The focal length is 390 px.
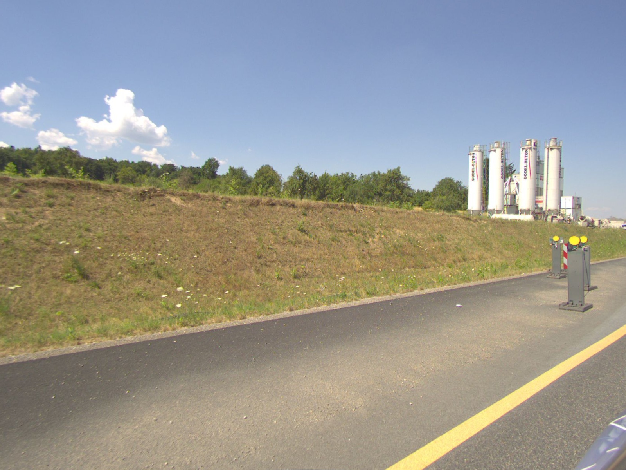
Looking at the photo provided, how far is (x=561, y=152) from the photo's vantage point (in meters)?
75.0

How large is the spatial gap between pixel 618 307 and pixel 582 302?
0.71 m

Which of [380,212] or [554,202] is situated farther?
[554,202]

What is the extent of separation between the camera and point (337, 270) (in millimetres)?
13472

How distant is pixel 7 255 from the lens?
842 centimetres

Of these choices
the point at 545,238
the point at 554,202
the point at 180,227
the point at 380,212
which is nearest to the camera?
the point at 180,227

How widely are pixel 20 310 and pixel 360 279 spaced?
9.22 metres

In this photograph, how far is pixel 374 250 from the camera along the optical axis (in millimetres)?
16049

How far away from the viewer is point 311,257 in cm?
1362

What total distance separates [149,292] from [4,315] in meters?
2.70

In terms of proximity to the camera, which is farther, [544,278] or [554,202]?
[554,202]

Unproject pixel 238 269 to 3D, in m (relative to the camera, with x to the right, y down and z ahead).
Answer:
(-2.20, 0.98, 11.42)

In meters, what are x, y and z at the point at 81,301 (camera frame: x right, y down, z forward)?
(-4.89, 1.35, 8.17)

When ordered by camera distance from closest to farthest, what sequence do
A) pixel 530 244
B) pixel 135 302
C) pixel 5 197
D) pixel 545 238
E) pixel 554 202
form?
1. pixel 135 302
2. pixel 5 197
3. pixel 530 244
4. pixel 545 238
5. pixel 554 202

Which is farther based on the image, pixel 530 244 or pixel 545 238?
pixel 545 238

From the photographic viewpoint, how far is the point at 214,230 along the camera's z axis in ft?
39.2

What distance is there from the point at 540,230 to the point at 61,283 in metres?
33.2

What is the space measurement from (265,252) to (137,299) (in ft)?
15.7

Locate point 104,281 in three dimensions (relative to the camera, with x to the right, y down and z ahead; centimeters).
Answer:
(-487, 103, 906)

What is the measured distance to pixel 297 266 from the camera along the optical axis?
41.7 ft

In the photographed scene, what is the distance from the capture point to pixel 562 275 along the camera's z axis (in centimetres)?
1369

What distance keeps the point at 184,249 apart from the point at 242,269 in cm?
178

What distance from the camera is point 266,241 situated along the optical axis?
1331 cm
